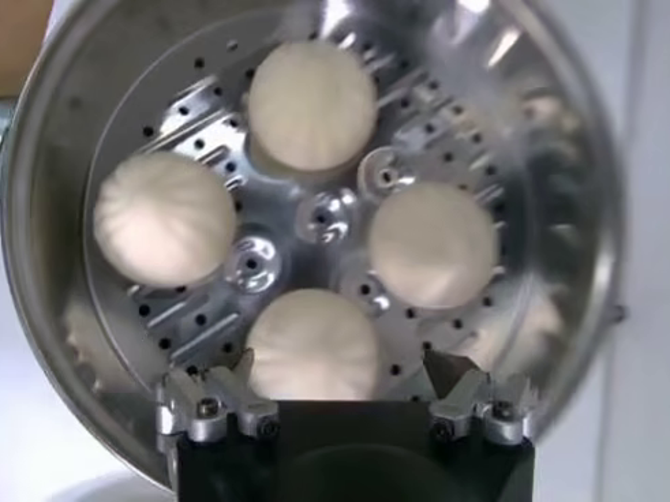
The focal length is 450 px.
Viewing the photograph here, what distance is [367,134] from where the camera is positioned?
0.867 ft

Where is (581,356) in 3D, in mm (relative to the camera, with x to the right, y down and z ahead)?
(119, 51, 219)

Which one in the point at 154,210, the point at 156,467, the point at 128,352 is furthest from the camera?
the point at 128,352

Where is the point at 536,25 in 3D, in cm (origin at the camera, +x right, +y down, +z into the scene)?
(10.6, -11.9, 23.8)

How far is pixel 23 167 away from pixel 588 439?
51.1 cm

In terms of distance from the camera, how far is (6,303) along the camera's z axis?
15.08 inches

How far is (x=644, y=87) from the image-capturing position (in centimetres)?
48.8

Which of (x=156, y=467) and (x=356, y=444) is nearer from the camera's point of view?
(x=356, y=444)

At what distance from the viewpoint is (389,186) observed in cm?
28.9

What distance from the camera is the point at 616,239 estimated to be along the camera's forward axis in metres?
0.227

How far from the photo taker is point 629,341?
454 millimetres

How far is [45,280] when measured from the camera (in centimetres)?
19.9

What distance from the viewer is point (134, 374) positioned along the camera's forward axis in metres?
0.244

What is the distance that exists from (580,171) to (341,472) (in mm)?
198

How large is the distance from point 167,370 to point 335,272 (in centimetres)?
11.4

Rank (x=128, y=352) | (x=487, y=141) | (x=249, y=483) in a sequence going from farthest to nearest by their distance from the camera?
(x=487, y=141), (x=128, y=352), (x=249, y=483)

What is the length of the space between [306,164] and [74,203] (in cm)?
13.2

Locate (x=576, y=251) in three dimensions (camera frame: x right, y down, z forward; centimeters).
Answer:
(12.6, 0.0, 23.6)

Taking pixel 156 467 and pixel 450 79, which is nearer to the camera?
pixel 156 467

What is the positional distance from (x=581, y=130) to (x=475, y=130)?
0.242 ft

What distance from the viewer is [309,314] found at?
0.236 m

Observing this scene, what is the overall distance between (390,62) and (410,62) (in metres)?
0.013

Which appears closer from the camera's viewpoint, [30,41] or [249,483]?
[249,483]
